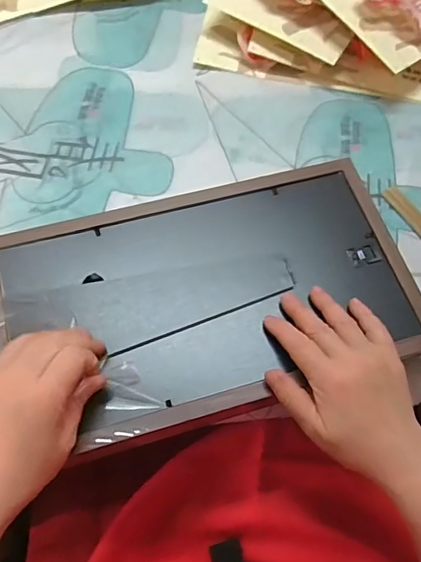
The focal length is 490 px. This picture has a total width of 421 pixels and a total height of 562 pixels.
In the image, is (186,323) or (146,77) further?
(146,77)

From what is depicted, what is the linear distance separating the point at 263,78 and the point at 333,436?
44.0 cm

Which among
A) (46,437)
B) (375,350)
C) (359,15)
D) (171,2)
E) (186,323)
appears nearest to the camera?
(46,437)

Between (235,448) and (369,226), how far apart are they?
0.246m

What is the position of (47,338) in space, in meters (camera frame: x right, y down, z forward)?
(-0.118, 0.043, 0.352)

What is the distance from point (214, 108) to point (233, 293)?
10.33 inches

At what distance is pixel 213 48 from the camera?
605 millimetres

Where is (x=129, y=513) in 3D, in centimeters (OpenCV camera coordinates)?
(-7.9, 22.6, 45.9)

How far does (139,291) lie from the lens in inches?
16.21

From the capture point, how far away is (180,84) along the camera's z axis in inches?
22.97

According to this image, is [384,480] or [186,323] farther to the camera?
[186,323]

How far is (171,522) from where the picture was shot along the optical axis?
45.7 centimetres

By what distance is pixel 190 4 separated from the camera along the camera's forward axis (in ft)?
2.139

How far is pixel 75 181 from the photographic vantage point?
514mm

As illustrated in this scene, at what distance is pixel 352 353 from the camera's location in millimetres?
358

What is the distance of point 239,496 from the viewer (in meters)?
0.453

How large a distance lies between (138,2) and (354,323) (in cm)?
53.3

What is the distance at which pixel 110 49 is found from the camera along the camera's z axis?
2.010 feet

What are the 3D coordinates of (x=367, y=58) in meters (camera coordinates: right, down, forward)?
(0.189, -0.266, 0.598)

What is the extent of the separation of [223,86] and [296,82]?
3.52 inches

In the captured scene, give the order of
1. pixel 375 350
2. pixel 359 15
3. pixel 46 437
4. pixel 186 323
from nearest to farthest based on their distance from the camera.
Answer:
pixel 46 437
pixel 375 350
pixel 186 323
pixel 359 15

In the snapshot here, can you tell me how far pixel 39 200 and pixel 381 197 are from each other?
0.353 m
